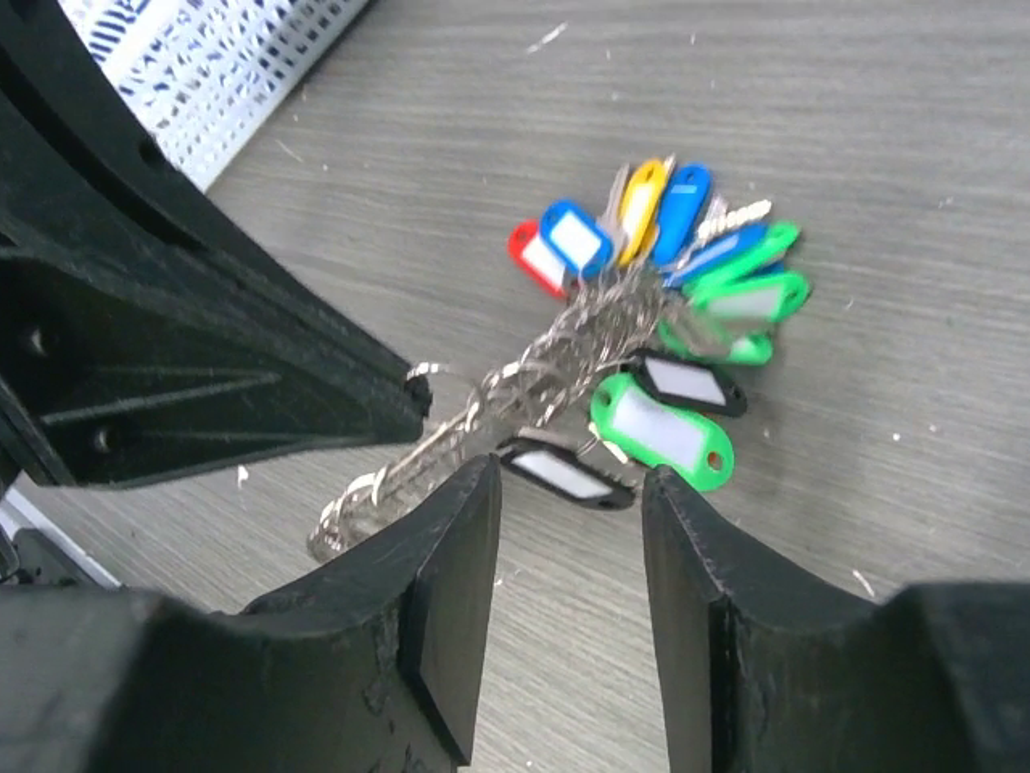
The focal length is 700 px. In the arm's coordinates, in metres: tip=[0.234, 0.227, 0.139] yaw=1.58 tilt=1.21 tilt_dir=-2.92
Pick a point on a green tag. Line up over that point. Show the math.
Green tag: at (663, 435)
Going straight down, the gripper lands at: (741, 527)
Error right in the picture ≈ -0.009 m
Error up in the picture ≈ 0.025 m
Picture right, in the arm's axes = (cos(yaw), sin(yaw)) = (cos(1.58), sin(1.58)) = (-0.009, 1.000)
Picture up, in the arm's axes = (-sin(yaw), cos(yaw)) = (-1.000, -0.009)
Move = error right * picture right + error up * picture up = -0.009 * (-0.009, 1.000) + 0.025 * (-1.000, -0.009) = (-0.025, -0.009) m
Target = tip + move = (0.234, 0.227) + (-0.025, -0.009) = (0.209, 0.218) m
Length of the move = sqrt((-0.025)^2 + (-0.009)^2) = 0.027 m
Lined up already (within 0.02 m)? 0.027 >= 0.02, so no
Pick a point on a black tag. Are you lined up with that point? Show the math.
Black tag: at (688, 385)
Going straight down, the gripper lands at: (741, 527)
Error right in the picture ≈ 0.001 m
Error up in the picture ≈ 0.039 m
Picture right, in the arm's axes = (cos(yaw), sin(yaw)) = (cos(1.58), sin(1.58)) = (-0.009, 1.000)
Picture up, in the arm's axes = (-sin(yaw), cos(yaw)) = (-1.000, -0.009)
Move = error right * picture right + error up * picture up = 0.001 * (-0.009, 1.000) + 0.039 * (-1.000, -0.009) = (-0.039, 0.001) m
Target = tip + move = (0.234, 0.227) + (-0.039, 0.001) = (0.195, 0.228) m
Length of the move = sqrt((-0.039)^2 + 0.001^2) = 0.039 m
Lined up (within 0.02 m)? 0.039 >= 0.02, so no
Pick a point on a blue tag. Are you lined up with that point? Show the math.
Blue tag: at (578, 242)
Going straight down, the gripper lands at: (741, 527)
Error right in the picture ≈ -0.056 m
Error up in the picture ≈ 0.121 m
Picture right, in the arm's axes = (cos(yaw), sin(yaw)) = (cos(1.58), sin(1.58)) = (-0.009, 1.000)
Picture up, in the arm's axes = (-sin(yaw), cos(yaw)) = (-1.000, -0.009)
Move = error right * picture right + error up * picture up = -0.056 * (-0.009, 1.000) + 0.121 * (-1.000, -0.009) = (-0.120, -0.057) m
Target = tip + move = (0.234, 0.227) + (-0.120, -0.057) = (0.114, 0.170) m
Length of the move = sqrt((-0.120)^2 + (-0.057)^2) = 0.133 m
Lined up (within 0.02 m)? 0.133 >= 0.02, so no
